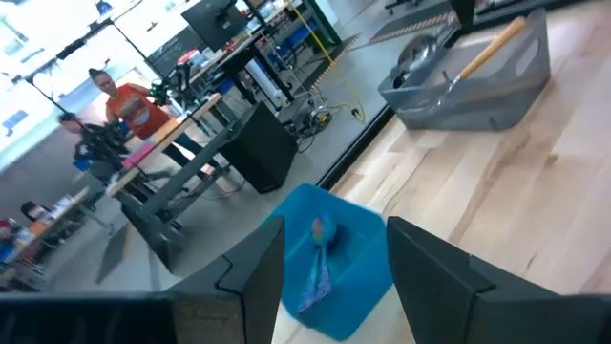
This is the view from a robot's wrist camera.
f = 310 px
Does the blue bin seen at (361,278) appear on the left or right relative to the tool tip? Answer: Right.
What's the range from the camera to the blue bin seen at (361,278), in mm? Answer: ~287 mm.
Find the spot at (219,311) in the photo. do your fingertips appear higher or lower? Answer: Higher.
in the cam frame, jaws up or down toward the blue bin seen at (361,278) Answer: Down.
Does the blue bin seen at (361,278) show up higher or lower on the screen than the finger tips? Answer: Lower.
